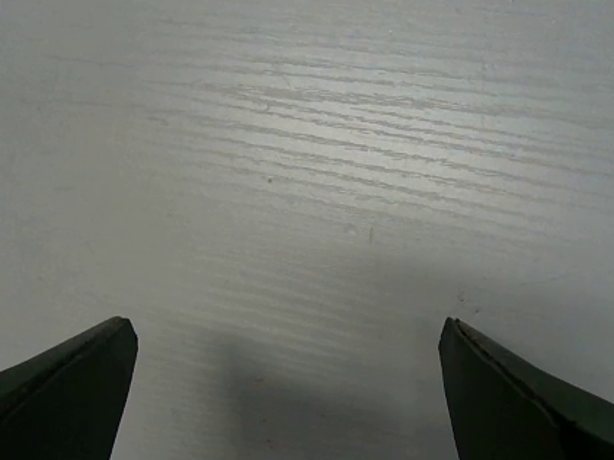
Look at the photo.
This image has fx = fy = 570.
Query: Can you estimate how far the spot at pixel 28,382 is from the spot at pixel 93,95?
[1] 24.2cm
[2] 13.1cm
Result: 2
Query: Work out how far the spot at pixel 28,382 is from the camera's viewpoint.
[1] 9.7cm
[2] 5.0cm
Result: 1
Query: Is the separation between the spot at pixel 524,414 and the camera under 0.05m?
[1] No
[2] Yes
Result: 1
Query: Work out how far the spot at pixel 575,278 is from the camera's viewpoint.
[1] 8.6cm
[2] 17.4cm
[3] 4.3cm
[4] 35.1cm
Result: 2
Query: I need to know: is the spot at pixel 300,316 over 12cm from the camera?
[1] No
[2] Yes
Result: 2
